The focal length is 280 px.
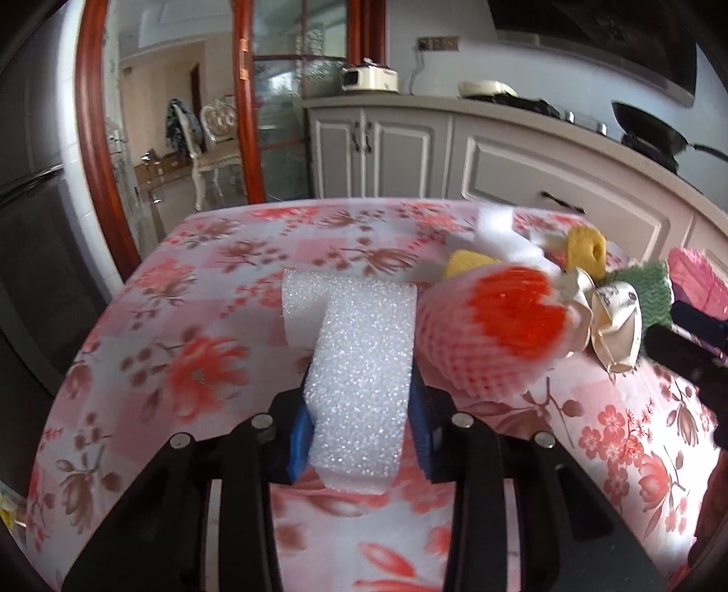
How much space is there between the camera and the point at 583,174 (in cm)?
48.1

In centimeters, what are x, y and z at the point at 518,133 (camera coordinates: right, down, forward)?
(41.0, -43.7, 56.0)

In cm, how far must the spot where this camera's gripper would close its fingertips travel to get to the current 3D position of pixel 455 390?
7.3

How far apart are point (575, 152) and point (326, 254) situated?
661 mm

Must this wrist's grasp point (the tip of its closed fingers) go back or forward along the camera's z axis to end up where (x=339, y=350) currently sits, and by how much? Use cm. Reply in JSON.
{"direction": "back", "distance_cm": 3.3}

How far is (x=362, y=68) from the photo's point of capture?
38.89 inches

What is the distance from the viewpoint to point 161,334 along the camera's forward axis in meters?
0.208

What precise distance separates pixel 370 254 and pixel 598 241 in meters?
0.284

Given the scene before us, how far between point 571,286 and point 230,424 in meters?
0.276

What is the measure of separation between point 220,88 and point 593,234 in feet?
16.712

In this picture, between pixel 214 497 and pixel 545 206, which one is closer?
pixel 214 497

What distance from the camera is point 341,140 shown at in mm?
1063

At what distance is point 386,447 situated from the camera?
0.078m

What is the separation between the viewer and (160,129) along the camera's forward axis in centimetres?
354.0

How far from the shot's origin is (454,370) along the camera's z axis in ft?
0.461

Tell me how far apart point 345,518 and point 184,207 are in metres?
3.091

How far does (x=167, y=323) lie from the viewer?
0.219 metres

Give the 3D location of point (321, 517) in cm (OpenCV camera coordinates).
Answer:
(-2.1, 11.3, 11.2)

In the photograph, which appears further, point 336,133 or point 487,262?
point 336,133

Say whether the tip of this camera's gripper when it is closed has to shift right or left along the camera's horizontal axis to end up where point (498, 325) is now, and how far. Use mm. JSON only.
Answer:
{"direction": "right", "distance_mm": 65}

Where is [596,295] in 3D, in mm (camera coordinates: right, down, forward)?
(202, -3, 179)

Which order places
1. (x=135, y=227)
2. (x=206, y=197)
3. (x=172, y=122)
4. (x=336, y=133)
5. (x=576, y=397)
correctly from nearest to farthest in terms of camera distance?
(x=576, y=397) → (x=336, y=133) → (x=172, y=122) → (x=135, y=227) → (x=206, y=197)

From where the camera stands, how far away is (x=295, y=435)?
0.072 meters

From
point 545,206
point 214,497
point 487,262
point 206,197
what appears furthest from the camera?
point 206,197

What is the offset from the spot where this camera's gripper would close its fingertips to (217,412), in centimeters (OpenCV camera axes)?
(-9.6, 4.0, 2.7)

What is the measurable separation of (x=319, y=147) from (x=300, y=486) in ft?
4.453
